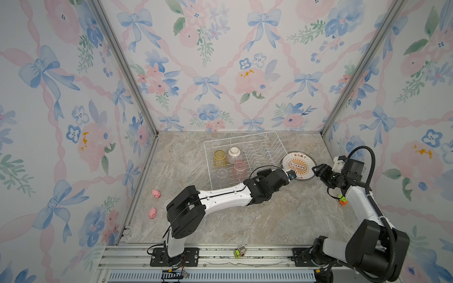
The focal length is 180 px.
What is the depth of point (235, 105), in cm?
109.7
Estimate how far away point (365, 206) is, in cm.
50.0
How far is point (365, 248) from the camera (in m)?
0.421
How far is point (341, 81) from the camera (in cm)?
97.3
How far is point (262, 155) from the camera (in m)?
1.085
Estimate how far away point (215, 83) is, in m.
0.991
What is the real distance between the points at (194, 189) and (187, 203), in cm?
7.2
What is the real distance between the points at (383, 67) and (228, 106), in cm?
77.0
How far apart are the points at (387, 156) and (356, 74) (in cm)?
44.7
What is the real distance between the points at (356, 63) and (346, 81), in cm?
10.2
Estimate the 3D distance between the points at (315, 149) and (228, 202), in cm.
85.7
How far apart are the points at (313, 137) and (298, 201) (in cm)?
51.0
